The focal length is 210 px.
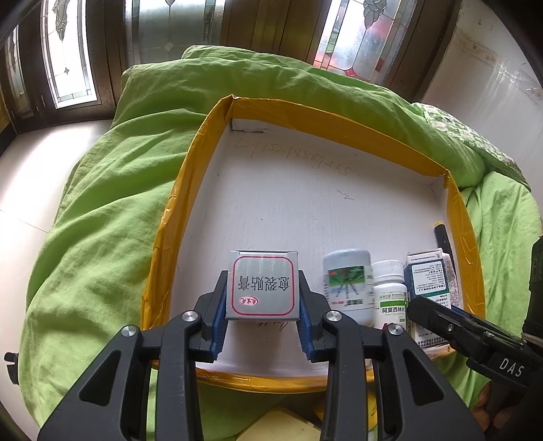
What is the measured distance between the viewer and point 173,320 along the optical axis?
74mm

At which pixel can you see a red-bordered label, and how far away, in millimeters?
(261, 288), 91 millimeters

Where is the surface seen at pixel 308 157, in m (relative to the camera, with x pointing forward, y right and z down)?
(0.204, 0.048, -0.067)

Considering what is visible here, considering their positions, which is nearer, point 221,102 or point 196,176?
point 196,176

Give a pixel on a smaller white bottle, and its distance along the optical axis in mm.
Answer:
[390,295], 124 mm

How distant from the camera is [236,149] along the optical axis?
0.193m

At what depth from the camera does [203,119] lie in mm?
199

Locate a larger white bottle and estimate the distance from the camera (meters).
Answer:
[346,285], 0.116 meters

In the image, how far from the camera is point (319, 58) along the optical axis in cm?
67.7

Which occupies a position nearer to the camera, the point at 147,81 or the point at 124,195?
the point at 124,195

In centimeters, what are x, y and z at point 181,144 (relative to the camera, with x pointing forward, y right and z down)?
(18.2, -7.8, -7.6)

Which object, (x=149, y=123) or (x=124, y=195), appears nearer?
(x=124, y=195)

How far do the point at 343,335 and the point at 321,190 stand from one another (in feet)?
0.471

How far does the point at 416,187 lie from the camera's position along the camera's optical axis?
8.68 inches

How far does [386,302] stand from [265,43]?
3.153ft

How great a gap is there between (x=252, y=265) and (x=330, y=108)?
0.227 meters

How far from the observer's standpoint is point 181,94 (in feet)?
0.626

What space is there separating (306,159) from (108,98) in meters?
1.301

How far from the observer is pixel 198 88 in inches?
7.70

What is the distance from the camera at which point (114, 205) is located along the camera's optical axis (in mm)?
133
